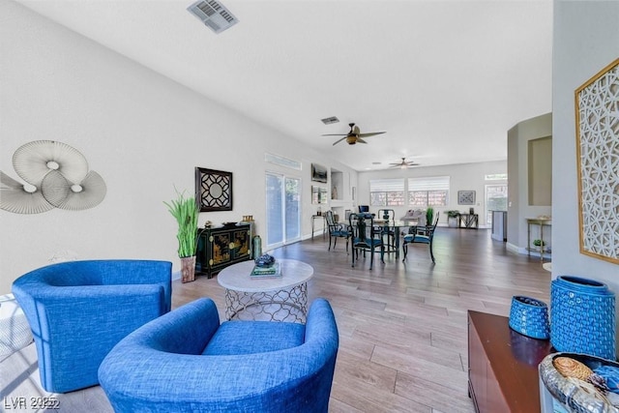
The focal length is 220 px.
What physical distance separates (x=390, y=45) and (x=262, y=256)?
9.00 ft

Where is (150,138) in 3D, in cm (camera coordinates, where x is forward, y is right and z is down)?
(315, -225, -96)

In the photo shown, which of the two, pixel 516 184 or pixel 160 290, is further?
pixel 516 184

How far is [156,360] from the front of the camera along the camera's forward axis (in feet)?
1.90

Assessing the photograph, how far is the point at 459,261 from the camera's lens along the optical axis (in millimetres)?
4418

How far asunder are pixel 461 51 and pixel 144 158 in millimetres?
4270

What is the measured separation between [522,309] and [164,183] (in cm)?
399

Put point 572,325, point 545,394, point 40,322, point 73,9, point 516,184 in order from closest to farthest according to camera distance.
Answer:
1. point 545,394
2. point 572,325
3. point 40,322
4. point 73,9
5. point 516,184

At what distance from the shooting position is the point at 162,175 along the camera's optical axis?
330cm

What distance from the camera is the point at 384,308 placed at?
98.4 inches

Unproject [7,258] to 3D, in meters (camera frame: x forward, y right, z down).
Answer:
(2.06, -2.80, 0.48)

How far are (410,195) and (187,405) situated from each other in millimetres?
11631

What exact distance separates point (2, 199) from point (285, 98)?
11.5ft

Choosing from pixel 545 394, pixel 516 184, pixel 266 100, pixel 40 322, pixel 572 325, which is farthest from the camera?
pixel 516 184

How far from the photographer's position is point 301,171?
6.79 metres

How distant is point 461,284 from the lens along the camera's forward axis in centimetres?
317

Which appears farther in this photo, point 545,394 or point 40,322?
point 40,322

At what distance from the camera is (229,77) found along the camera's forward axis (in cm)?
326

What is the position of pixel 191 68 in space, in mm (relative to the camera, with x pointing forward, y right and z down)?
(3043, -1603, -1887)

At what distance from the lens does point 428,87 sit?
11.4 feet

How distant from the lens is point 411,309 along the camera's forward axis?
8.11ft

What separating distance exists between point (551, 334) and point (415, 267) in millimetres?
3227
